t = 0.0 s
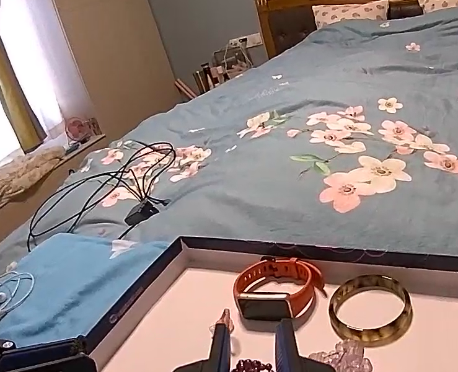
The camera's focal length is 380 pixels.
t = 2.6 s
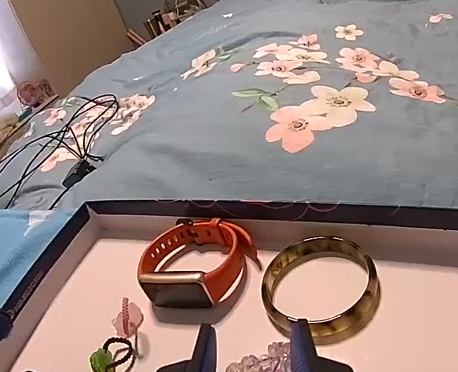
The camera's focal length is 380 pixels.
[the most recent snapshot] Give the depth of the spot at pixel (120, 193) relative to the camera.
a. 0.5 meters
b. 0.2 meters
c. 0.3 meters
a

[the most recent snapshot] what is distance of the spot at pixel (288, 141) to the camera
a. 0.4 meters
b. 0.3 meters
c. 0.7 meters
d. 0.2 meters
a

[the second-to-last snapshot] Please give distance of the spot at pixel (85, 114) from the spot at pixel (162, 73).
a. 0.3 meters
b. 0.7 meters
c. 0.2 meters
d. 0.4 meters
b

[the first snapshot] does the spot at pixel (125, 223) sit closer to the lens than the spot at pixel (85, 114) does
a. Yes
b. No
a

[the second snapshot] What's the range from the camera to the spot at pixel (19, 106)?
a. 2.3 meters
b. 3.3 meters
a

